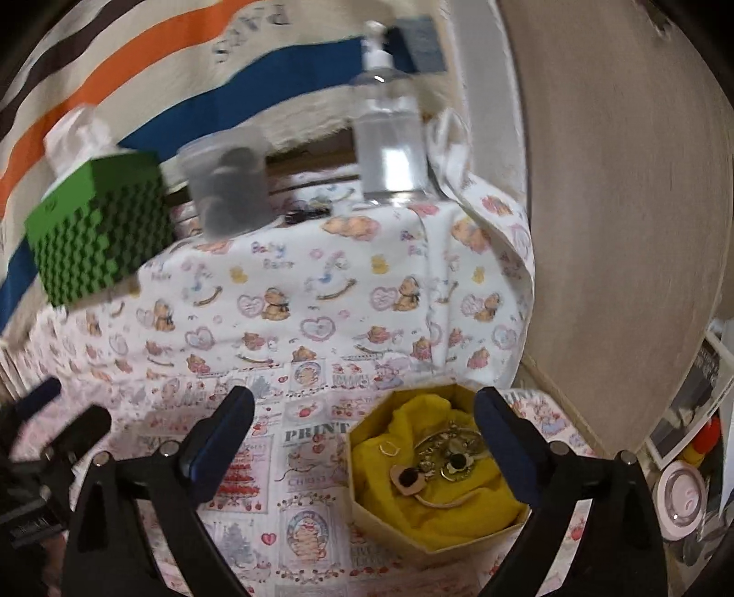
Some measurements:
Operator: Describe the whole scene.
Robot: A surface and a raised ledge are covered in white fabric printed with bears and hearts, with a green tissue box, a clear tub and a pump bottle along the ledge. Below them sits an open tan box lined with yellow cloth, and a striped fabric hangs behind. Dark gripper fingers reach in from the bottom of the view.
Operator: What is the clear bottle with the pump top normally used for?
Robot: Dispensing liquid, such as soap or sanitizer
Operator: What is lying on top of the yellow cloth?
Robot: Some small jewelry-like trinkets are lying on the yellow cloth.
Operator: How far is the crumpled yellow cloth at [458, 500] from me, looking through this camera in mm? A rough figure will do. Digits only.
Robot: 129
Operator: How much farther than the spot at [243, 538] is the spot at [565, 373] from the camera in mm? A rough figure will do. Digits only.
Robot: 84
Operator: Find the distance between the octagonal tan cardboard box at [394, 519] and the camera. Measure in mm. A rough figure will do. Digits only.
Robot: 112
Operator: Estimate depth: the spot at [327, 454]. Measure in mm. A rough figure will do. Digits only.
Robot: 183
